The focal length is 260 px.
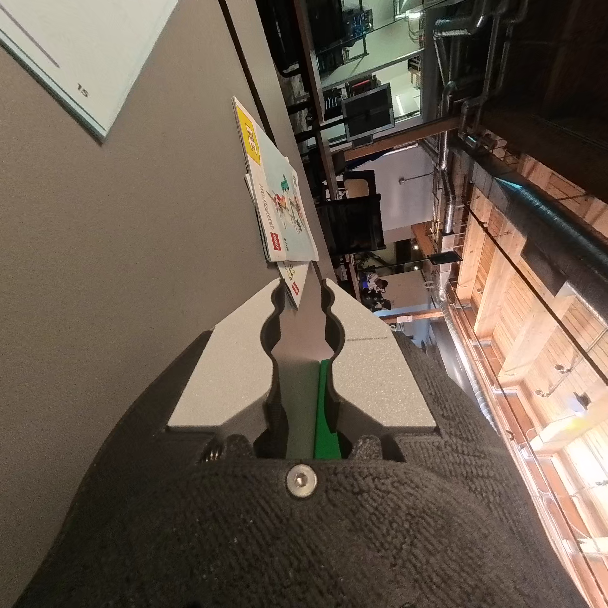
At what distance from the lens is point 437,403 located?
0.225 ft

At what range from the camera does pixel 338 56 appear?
4.26 meters

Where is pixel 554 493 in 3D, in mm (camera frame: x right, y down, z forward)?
(3897, 2943, 3961)

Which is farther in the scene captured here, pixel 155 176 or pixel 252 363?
pixel 155 176

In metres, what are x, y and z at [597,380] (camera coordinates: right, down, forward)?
(3.521, 0.922, 3.062)

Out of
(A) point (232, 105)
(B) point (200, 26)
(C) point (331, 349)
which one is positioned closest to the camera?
(B) point (200, 26)

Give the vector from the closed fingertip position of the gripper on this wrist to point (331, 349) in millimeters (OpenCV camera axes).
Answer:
(44, 87, 259)

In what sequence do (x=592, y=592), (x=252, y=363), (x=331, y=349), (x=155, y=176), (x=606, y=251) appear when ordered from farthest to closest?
(x=592, y=592) → (x=606, y=251) → (x=331, y=349) → (x=155, y=176) → (x=252, y=363)

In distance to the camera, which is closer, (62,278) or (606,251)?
(62,278)

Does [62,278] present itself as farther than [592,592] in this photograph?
No

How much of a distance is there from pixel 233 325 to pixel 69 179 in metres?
0.07

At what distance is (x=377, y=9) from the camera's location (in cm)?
427.3

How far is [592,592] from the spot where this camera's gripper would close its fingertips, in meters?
6.07

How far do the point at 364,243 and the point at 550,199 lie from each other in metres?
2.25

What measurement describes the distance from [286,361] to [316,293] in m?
0.18

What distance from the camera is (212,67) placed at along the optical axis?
172mm

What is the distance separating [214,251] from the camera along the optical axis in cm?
13.8

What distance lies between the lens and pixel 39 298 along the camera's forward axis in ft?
0.20

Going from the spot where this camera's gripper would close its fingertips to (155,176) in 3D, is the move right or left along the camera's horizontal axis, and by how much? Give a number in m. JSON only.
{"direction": "left", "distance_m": 0.061}

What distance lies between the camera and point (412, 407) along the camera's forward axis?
0.07 meters

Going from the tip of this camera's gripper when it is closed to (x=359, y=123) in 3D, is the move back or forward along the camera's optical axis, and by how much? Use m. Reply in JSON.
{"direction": "forward", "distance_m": 1.503}

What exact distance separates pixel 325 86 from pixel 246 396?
6.23 metres

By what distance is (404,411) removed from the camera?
0.07 metres

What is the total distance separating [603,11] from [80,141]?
4.55m

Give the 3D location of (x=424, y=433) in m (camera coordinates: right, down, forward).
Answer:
(0.029, 0.032, 0.062)

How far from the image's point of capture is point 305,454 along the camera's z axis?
22.3 cm

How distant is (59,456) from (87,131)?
9.3cm
